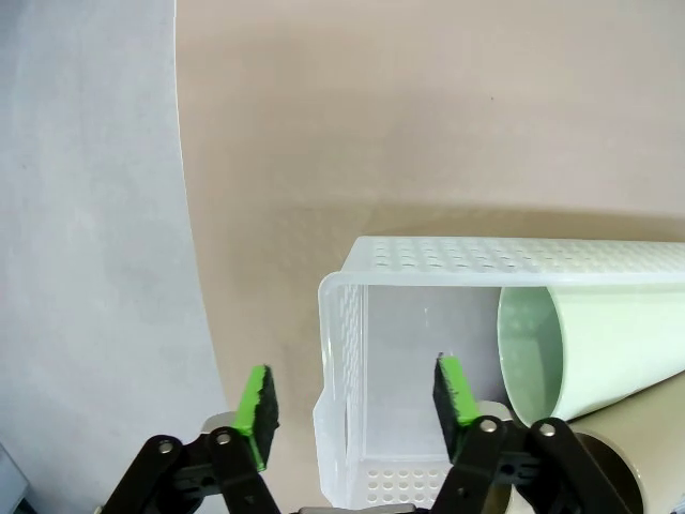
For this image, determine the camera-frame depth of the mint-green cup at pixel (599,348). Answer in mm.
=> 138 mm.
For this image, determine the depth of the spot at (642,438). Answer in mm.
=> 124 mm.
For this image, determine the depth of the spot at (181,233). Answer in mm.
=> 1197 mm.
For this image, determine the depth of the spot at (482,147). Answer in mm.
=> 188 mm.
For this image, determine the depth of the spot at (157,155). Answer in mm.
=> 1103 mm.
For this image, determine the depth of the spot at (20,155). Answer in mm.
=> 1127 mm.
